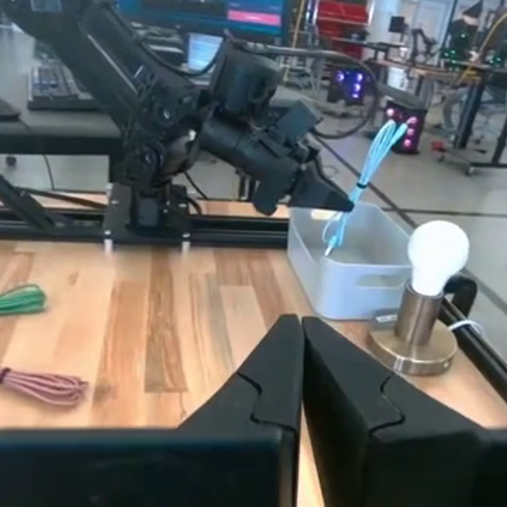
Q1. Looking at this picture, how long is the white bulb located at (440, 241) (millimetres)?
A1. 75 millimetres

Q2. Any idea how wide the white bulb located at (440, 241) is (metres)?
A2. 0.053 metres

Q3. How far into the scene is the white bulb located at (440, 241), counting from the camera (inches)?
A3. 17.8 inches

